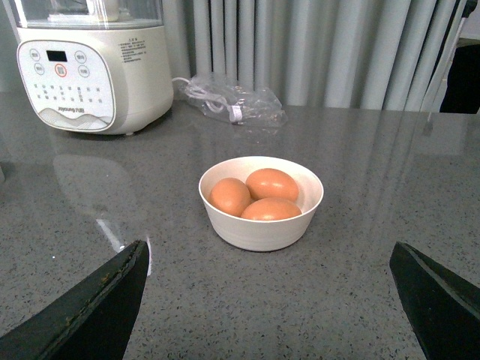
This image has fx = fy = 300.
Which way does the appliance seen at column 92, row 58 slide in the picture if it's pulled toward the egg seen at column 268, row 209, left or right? right
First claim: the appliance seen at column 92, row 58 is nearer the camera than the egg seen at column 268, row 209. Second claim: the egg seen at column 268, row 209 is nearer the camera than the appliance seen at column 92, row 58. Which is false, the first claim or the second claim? the first claim
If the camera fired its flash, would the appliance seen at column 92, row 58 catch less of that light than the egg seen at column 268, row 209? yes
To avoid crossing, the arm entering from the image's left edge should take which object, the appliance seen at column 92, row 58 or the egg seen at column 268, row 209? the appliance
